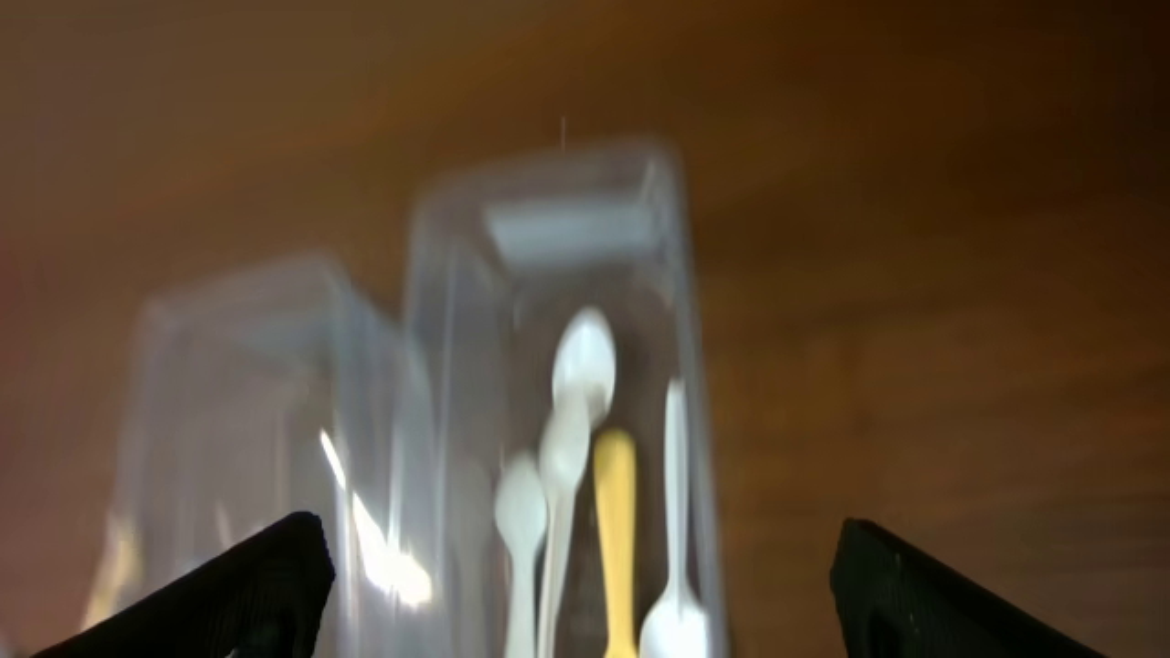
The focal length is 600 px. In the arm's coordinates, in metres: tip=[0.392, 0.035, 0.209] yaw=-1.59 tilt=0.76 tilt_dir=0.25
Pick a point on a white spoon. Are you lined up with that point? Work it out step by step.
White spoon: at (671, 627)
Spot straight below the gripper: (690, 520)
Offset right in the picture ≈ -0.011 m
Offset up in the picture ≈ -0.050 m
Picture right, in the arm's axes = (cos(yaw), sin(yaw)) = (cos(-1.59), sin(-1.59)) = (-0.019, -1.000)
Picture up, in the arm's axes = (-sin(yaw), cos(yaw)) = (1.000, -0.019)
Move = offset right × picture right + offset up × picture up = -0.011 × (-0.019, -1.000) + (-0.050) × (1.000, -0.019) = (-0.050, 0.012) m
New position = tip + move = (0.392, 0.035) + (-0.050, 0.012) = (0.342, 0.047) m
Length of the move = √((-0.050)² + 0.012²) = 0.051 m
Lined up (within 0.02 m)? 0.051 ≥ 0.02, so no
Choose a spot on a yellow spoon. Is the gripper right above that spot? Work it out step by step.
Yellow spoon: at (615, 476)
Spot straight below the gripper: (690, 520)
Offset right in the picture ≈ -0.038 m
Offset up in the picture ≈ 0.023 m
Picture right, in the arm's axes = (cos(yaw), sin(yaw)) = (cos(-1.59), sin(-1.59)) = (-0.019, -1.000)
Picture up, in the arm's axes = (-sin(yaw), cos(yaw)) = (1.000, -0.019)
Move = offset right × picture right + offset up × picture up = -0.038 × (-0.019, -1.000) + 0.023 × (1.000, -0.019) = (0.024, 0.038) m
New position = tip + move = (0.392, 0.035) + (0.024, 0.038) = (0.416, 0.073) m
Length of the move = √(0.024² + 0.038²) = 0.045 m
Lined up (within 0.02 m)? 0.045 ≥ 0.02, so no
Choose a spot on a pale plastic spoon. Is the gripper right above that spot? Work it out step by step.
Pale plastic spoon: at (587, 353)
Spot straight below the gripper: (690, 520)
Offset right in the picture ≈ -0.053 m
Offset up in the picture ≈ 0.090 m
Picture right, in the arm's axes = (cos(yaw), sin(yaw)) = (cos(-1.59), sin(-1.59)) = (-0.019, -1.000)
Picture up, in the arm's axes = (-sin(yaw), cos(yaw)) = (1.000, -0.019)
Move = offset right × picture right + offset up × picture up = -0.053 × (-0.019, -1.000) + 0.090 × (1.000, -0.019) = (0.091, 0.051) m
New position = tip + move = (0.392, 0.035) + (0.091, 0.051) = (0.483, 0.086) m
Length of the move = √(0.091² + 0.051²) = 0.104 m
Lined up (within 0.02 m)? 0.104 ≥ 0.02, so no
